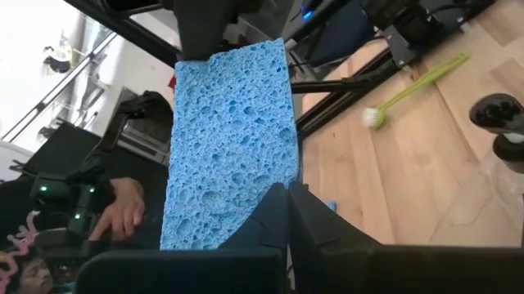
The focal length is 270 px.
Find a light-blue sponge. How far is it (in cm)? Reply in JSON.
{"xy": [235, 147], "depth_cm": 12.4}
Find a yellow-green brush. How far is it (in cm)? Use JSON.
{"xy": [373, 118], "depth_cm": 50.6}
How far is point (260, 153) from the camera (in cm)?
12.2
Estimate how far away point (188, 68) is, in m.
0.146
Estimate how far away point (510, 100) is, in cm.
15.3
